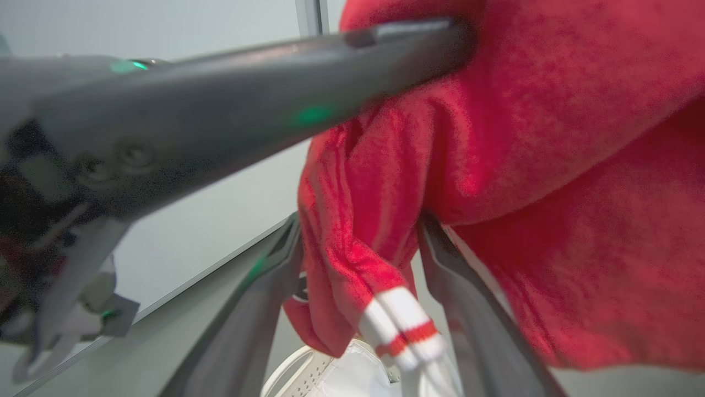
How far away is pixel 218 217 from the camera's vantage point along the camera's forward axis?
0.606 metres

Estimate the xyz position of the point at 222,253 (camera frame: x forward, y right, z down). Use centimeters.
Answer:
(64.6, -30.9, 13.4)

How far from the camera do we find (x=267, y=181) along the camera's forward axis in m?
0.674

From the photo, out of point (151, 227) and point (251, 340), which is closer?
point (251, 340)

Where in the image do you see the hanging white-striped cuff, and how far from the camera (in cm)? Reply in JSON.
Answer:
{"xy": [396, 325], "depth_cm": 7.6}

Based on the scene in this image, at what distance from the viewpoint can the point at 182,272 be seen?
0.585 meters

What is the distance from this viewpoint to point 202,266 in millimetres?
618

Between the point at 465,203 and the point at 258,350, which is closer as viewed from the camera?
the point at 258,350

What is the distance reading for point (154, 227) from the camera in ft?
1.663

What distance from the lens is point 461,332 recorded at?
0.068 meters

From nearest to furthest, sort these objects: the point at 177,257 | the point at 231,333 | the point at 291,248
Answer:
the point at 231,333, the point at 291,248, the point at 177,257

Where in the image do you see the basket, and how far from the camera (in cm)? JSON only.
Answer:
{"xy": [302, 372], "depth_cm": 39.6}

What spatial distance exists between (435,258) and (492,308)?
2.1 cm

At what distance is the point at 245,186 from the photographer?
631mm

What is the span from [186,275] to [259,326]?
2.127 feet

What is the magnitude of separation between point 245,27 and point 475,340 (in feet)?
2.022

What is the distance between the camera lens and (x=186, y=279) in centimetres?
59.9

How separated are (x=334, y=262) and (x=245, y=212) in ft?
2.044

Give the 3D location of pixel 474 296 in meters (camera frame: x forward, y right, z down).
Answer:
(0.070, 0.032, 0.026)
